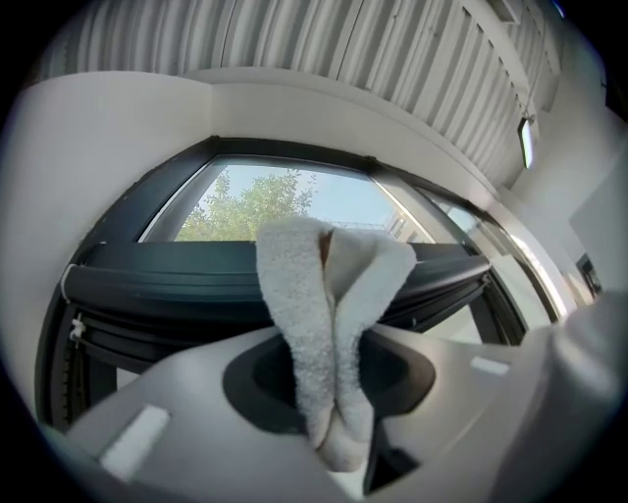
### How far into the scene is pixel (375, 251), counting from the camera?
9 cm.

